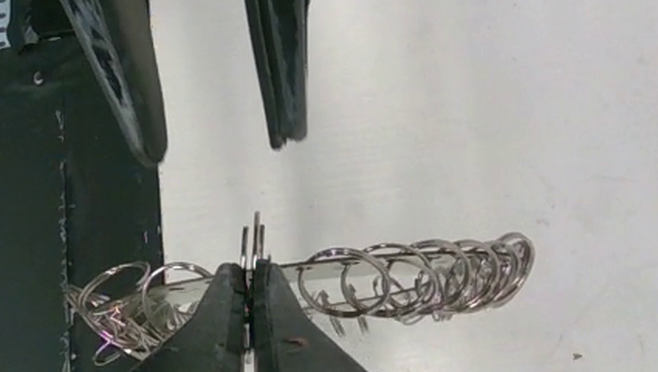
### Tell me the distance from the camera to the point at <211, 354>.
Approximately 90mm.

### depth from camera for the point at <293, 171>
Approximately 416mm.

### How far is the point at <246, 34> from where the picture was taken?
Approximately 438mm.

### Taking depth into account, what's the distance between the point at <22, 155> and the point at <293, 171>?
Approximately 177mm.

### What distance is the point at <22, 155> from the camera at?
Approximately 417mm.

### how far is it the point at <211, 354> to the point at <558, 68>
Approximately 387mm.

### Quick check: how far is the point at <246, 34> from the point at <411, 334>?
Approximately 215mm.

